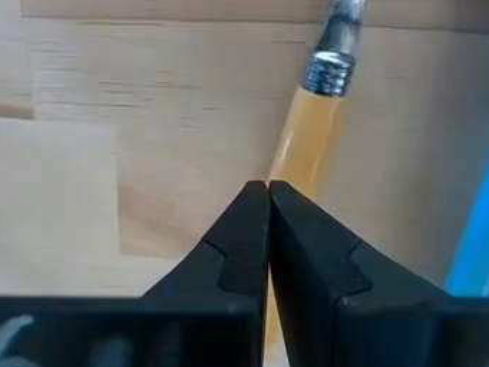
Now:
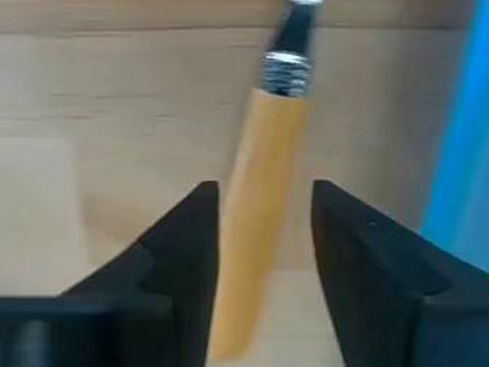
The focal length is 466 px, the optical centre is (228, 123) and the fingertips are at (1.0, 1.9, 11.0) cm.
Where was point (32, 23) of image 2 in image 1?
[82, 8]
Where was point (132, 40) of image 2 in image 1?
[179, 31]
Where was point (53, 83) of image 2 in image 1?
[99, 70]
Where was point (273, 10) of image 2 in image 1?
[321, 8]
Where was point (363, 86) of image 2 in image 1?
[405, 88]
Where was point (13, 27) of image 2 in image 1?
[63, 12]
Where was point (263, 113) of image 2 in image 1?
[304, 112]
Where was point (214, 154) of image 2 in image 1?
[250, 149]
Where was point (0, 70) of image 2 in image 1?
[47, 54]
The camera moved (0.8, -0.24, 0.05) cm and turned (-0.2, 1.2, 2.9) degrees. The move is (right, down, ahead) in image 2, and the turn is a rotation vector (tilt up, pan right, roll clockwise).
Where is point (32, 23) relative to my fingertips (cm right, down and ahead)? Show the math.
Match in image 1: (82, 8)
Lens distortion: small
Without the rotation = (82, 8) rotated by (0.2, -1.2, -2.9) degrees = (65, 13)
Shift in x = 65 - 32 = 33 px
Pixels from centre = 65 - 228 = -163 px
Depth = (focal length · move right - pixels from centre · move ahead) / shift = (466 · 0.8 - (-163) · 0.05) / 33 = (372.8 - (-8.15)) / 33 = 380.95 / 33 = 11.5 cm
Right of the camera = (x - centre x) · depth / focal length = (32 - 228) · 11.5 / 466 = -4.8 cm
Down from the camera = (y - centre y) · depth / focal length = (23 - 123) · 11.5 / 466 = -2.5 cm
From the fingertips = (right, down, depth) - fingertips = (-4.8, -2.5, 11.5) - (1.0, 1.9, 11.0) = (-5.8, -4.4, 0.5) cm
Is that point where the fingertips would close? no
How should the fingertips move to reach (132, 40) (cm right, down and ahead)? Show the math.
Match in image 1: (179, 31)
Lens distortion: small
Without the rotation = (179, 31) rotated by (0.2, -1.2, -2.9) degrees = (164, 32)
Shift in x = 164 - 132 = 32 px
Pixels from centre = 164 - 228 = -64 px
Depth = (focal length · move right - pixels from centre · move ahead) / shift = (466 · 0.8 - (-64) · 0.05) / 32 = (372.8 - (-3.2)) / 32 = 376 / 32 = 11.8 cm
Right of the camera = (x - centre x) · depth / focal length = (132 - 228) · 11.8 / 466 = -2.4 cm
Down from the camera = (y - centre y) · depth / focal length = (40 - 123) · 11.8 / 466 = -2.1 cm
From the fingertips = (right, down, depth) - fingertips = (-2.4, -2.1, 11.8) - (1.0, 1.9, 11.0) = (-3.4, -4.0, 0.8) cm
Is that point where the fingertips would close? no
